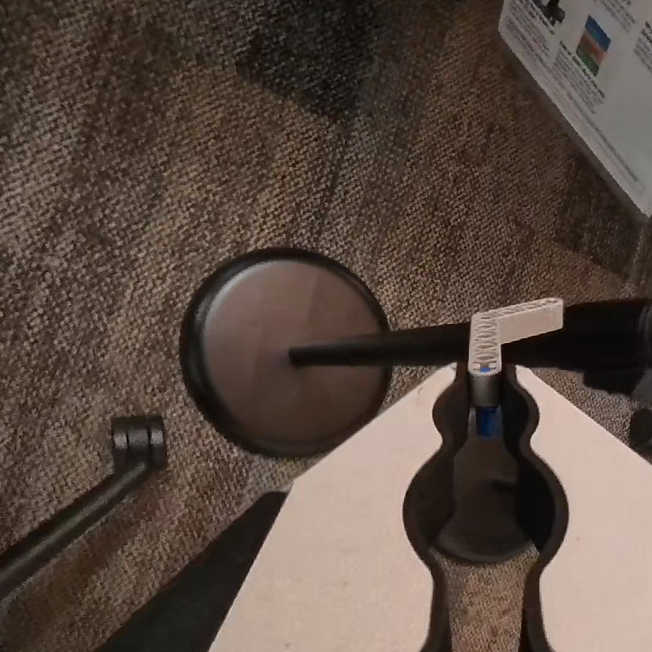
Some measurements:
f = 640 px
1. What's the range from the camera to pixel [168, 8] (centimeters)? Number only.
80.0
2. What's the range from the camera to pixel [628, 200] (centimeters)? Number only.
63.9
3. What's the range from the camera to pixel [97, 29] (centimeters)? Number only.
77.8
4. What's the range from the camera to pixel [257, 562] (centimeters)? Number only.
8.3
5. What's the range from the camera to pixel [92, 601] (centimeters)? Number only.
72.6
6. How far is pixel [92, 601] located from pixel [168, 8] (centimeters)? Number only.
63.4
